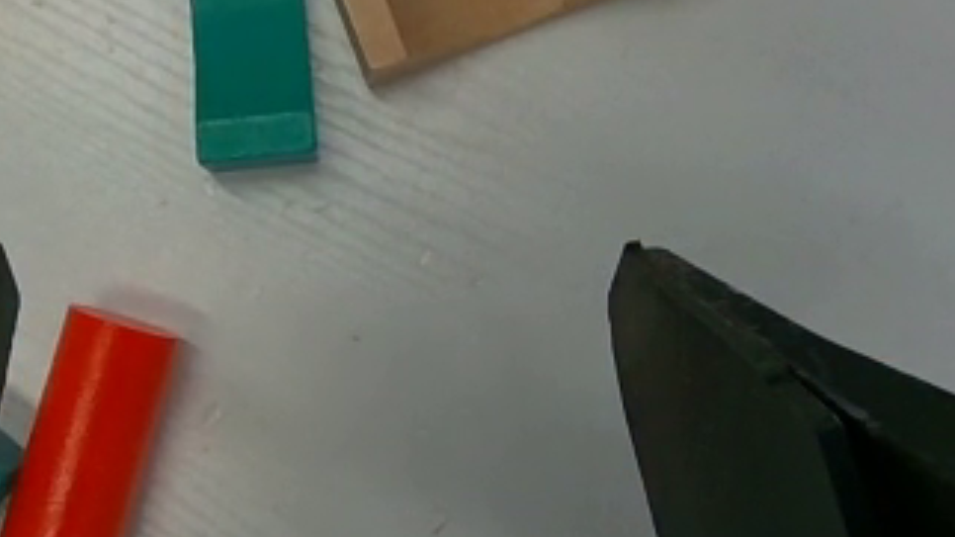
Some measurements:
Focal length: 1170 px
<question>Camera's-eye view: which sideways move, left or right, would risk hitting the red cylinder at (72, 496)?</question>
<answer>left</answer>
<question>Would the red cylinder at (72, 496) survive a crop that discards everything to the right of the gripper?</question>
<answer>yes</answer>
